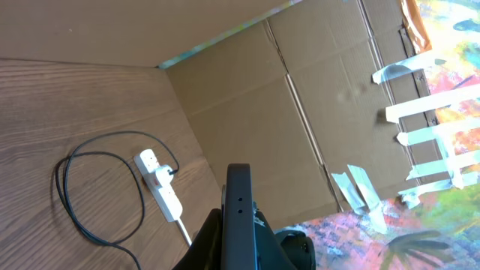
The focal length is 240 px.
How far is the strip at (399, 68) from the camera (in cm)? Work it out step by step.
Real size ≈ 22.1 cm
Edges: (372, 77), (437, 56)
Size in pixels = √((437 - 372)² + (77 - 56)²) = 68 px
Distance from the camera = focal length · real size / size in pixels = 240 · 22.1 / 68 = 78.0 cm
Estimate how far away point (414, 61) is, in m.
0.819
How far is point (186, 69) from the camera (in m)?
0.959
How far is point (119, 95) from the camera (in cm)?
67.1
